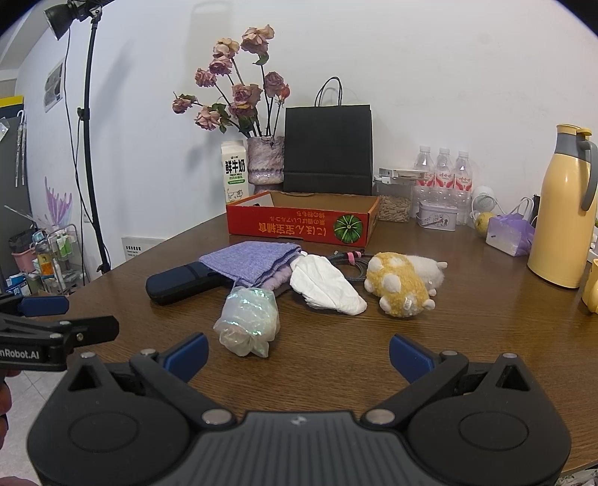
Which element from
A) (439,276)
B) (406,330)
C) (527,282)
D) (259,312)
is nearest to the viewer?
(259,312)

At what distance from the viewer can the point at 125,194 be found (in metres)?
1.133

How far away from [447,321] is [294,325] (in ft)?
0.612

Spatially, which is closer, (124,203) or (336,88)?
(336,88)

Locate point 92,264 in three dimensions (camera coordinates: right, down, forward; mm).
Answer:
(-1351, -32, 1442)

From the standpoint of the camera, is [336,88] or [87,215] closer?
[336,88]

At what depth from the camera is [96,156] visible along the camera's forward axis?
1.102 m

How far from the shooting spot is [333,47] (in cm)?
66.3

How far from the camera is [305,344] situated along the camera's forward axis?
27.9 cm

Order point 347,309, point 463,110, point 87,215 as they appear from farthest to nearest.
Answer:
point 87,215 → point 463,110 → point 347,309

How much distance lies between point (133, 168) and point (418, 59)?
123.6 centimetres

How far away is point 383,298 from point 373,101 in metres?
0.682

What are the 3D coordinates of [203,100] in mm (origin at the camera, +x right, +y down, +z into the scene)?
(-364, -636, 855)

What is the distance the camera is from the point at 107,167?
1.106 metres

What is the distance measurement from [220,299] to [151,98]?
108.5 cm

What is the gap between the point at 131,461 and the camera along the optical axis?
0.117ft

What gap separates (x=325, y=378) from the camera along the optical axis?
234 millimetres

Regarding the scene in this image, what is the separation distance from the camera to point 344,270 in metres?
0.442

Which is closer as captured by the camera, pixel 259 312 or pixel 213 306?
pixel 259 312

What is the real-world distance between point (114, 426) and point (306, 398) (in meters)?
0.189

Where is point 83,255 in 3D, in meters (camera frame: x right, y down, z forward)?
(-1.395, -0.094, 1.383)

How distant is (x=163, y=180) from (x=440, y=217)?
41.46 inches

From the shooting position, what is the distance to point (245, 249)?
0.415m
